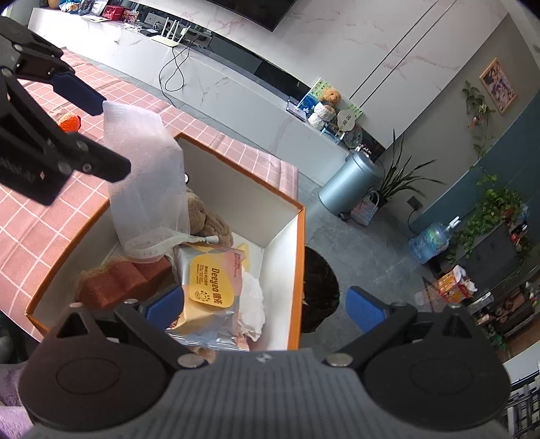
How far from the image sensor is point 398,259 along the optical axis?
5.976ft

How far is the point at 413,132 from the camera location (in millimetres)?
1632

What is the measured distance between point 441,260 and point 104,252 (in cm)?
279.1

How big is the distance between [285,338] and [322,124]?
1.61 meters

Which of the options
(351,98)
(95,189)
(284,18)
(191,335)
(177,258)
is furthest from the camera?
(351,98)

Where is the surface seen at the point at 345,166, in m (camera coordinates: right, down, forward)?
(0.500, -0.385, 1.514)

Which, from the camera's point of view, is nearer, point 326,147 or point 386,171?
point 326,147

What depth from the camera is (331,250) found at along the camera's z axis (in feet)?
4.50

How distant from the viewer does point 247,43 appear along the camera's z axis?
138.6 centimetres

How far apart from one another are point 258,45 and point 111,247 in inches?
66.75

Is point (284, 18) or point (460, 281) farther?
point (460, 281)

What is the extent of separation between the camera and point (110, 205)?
18.5 centimetres

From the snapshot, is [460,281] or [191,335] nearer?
[191,335]

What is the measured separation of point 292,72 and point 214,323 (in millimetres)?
1735

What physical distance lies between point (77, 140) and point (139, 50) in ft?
5.77

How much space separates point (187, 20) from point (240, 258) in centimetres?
187.1

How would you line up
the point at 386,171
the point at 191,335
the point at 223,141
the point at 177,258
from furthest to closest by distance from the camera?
the point at 386,171, the point at 223,141, the point at 177,258, the point at 191,335

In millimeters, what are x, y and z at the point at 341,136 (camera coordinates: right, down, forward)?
(522, -635, 1635)

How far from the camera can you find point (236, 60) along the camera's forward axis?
58.27 inches

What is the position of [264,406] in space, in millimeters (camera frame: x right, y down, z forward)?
(0, 36, 42)

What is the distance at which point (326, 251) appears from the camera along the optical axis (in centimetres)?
134.5

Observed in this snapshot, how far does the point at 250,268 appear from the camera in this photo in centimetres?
39.7

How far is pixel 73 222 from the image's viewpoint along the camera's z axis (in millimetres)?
266
